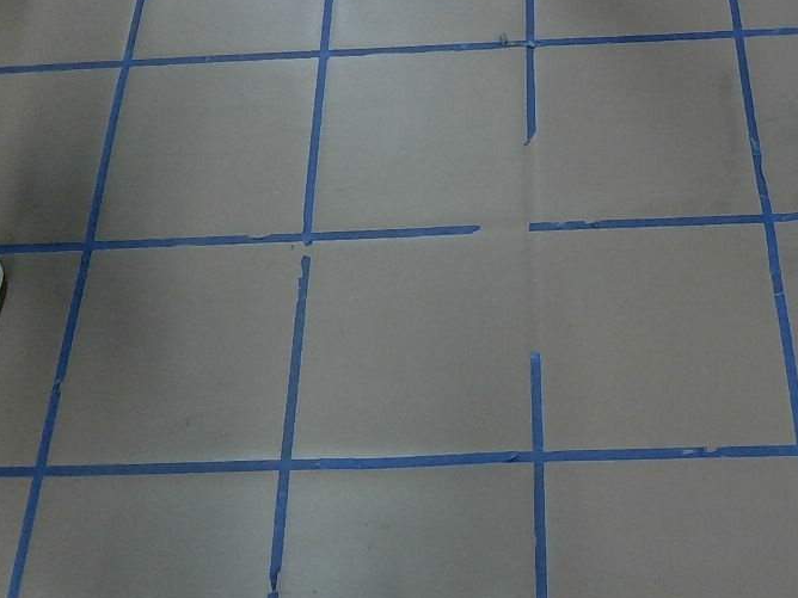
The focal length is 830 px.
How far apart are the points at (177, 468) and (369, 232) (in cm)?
29.9
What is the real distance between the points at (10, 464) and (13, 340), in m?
0.13
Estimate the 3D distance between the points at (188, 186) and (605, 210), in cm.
46.4
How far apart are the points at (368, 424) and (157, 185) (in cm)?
37.8
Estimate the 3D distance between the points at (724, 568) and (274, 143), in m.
0.64
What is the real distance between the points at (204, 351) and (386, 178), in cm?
26.0
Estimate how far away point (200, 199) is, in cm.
92.3
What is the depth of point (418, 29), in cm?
99.7
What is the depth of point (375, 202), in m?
0.91
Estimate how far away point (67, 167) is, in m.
0.95
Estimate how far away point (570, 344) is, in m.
0.83
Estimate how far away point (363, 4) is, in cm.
102.2
